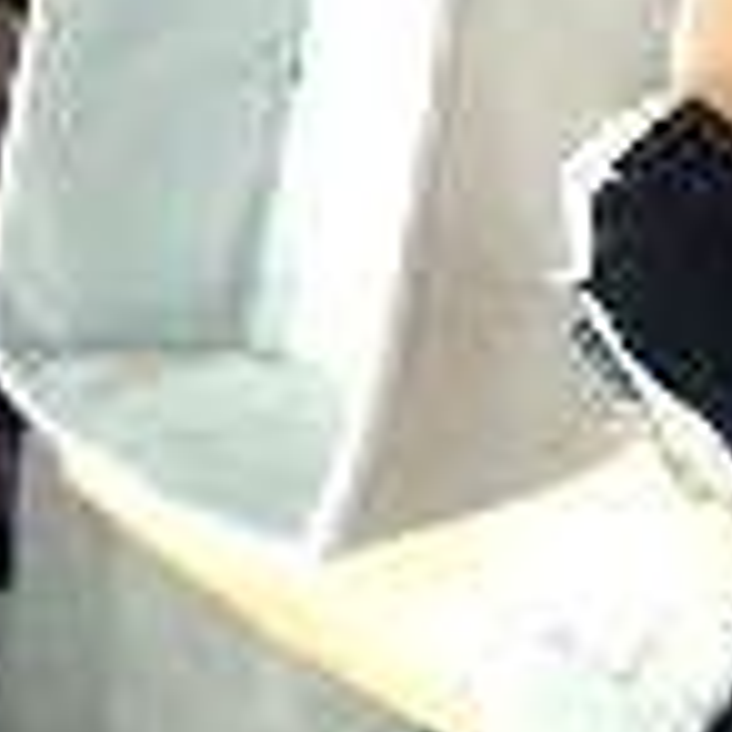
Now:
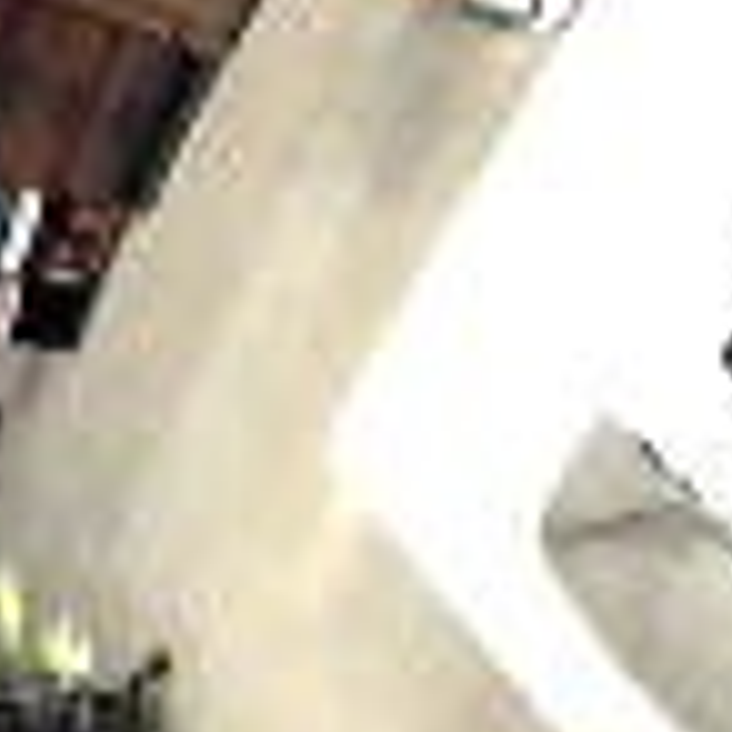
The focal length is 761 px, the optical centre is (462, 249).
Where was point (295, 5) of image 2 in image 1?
hidden
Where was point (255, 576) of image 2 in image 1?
[232, 727]
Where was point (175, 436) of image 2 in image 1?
[119, 625]
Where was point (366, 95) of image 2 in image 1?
hidden
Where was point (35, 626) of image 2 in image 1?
out of view
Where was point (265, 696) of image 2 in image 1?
out of view
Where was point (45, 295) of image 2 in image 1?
out of view
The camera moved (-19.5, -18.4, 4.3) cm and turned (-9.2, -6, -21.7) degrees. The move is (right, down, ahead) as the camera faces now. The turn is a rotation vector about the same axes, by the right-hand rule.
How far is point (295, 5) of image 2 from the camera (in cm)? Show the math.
Match in image 1: hidden, so can't triangulate
Estimated depth: about 203.0 cm
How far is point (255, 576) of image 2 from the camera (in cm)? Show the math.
Match in image 1: (232, 727)
Lens distortion: too large to triangulate
Estimated depth: about 174.6 cm
